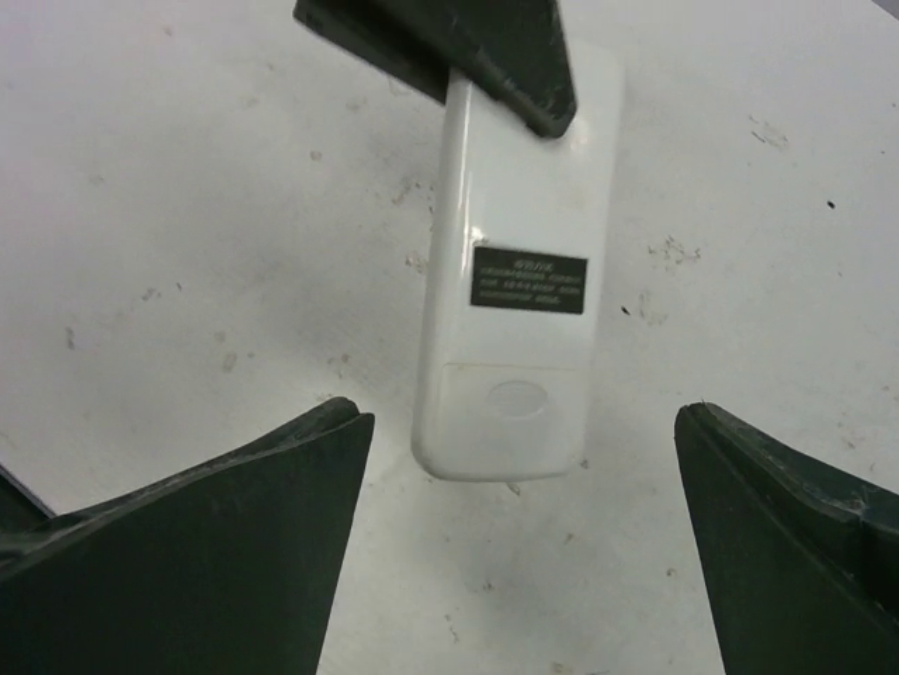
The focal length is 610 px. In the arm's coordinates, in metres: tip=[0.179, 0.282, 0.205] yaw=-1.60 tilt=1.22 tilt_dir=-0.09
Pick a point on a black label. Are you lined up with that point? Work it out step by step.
Black label: pixel (521, 280)
Where the gripper would land if lowered vertically: (505, 432)
Gap right in the image ≈ 0.002 m
Gap up in the image ≈ 0.040 m
Image right, in the arm's axes = (cos(yaw), sin(yaw)) = (cos(-1.60), sin(-1.60)) = (-0.029, -1.000)
Image up, in the arm's axes = (-sin(yaw), cos(yaw)) = (1.000, -0.029)
Move = gap right * image right + gap up * image up = 0.002 * (-0.029, -1.000) + 0.040 * (1.000, -0.029) = (0.040, -0.003) m
Goal = tip + move = (0.179, 0.282) + (0.040, -0.003) = (0.219, 0.279) m
Length of the move = sqrt(0.040^2 + (-0.003)^2) = 0.040 m
Lined up (within 0.02 m)? 0.040 >= 0.02, so no
